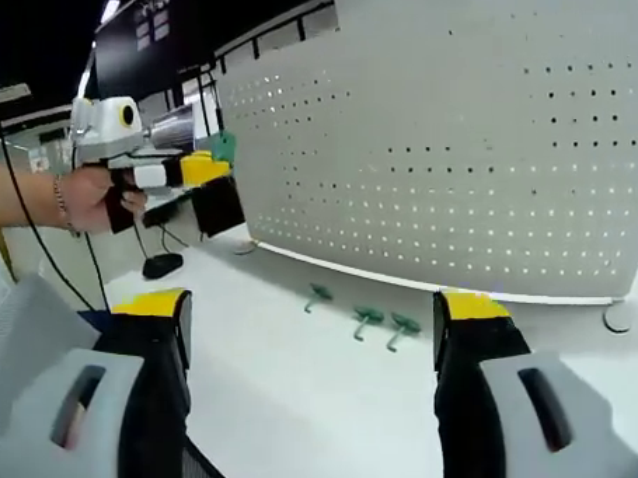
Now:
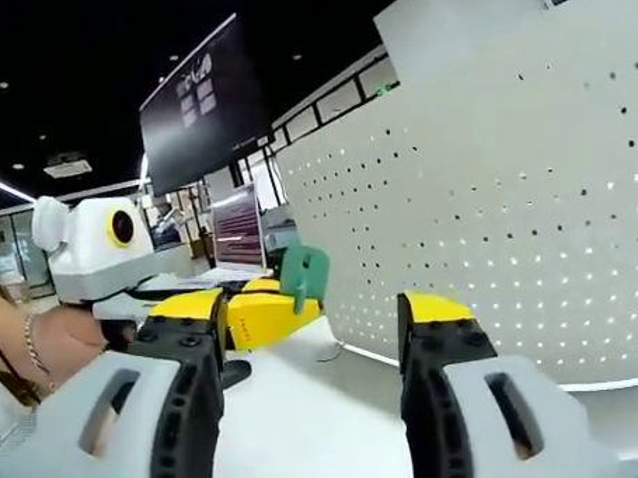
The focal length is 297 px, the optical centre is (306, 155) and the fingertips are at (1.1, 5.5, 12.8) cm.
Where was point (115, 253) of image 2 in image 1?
[123, 130]
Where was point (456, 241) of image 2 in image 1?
[373, 169]
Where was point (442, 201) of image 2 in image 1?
[366, 135]
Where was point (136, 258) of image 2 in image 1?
[134, 134]
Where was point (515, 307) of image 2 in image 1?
[415, 227]
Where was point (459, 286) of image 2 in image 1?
[371, 205]
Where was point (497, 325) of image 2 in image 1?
[399, 241]
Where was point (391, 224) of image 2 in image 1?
[316, 150]
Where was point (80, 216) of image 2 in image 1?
[105, 107]
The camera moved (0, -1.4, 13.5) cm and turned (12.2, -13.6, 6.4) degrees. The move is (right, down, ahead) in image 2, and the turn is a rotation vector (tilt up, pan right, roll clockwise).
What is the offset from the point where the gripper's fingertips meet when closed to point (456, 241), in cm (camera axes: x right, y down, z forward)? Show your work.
Match in image 1: (373, 169)
Lens distortion: too large to triangulate
Estimated depth ≈ 26.1 cm
Right of the camera ≈ 14.9 cm
Down from the camera ≈ 8.6 cm
From the fingertips = (right, down, depth) - fingertips = (14.9, 8.6, 26.1) - (1.1, 5.5, 12.8) = (13.8, 3.1, 13.3) cm
If I closed now, would that point be between the fingertips? no
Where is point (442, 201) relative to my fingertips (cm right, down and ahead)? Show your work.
Match in image 1: (366, 135)
Lens distortion: too large to triangulate
Estimated depth ≈ 27.0 cm
Right of the camera ≈ 13.4 cm
Down from the camera ≈ 4.5 cm
From the fingertips = (right, down, depth) - fingertips = (13.4, 4.5, 27.0) - (1.1, 5.5, 12.8) = (12.3, -1.0, 14.2) cm
If I closed now, would that point be between the fingertips? no
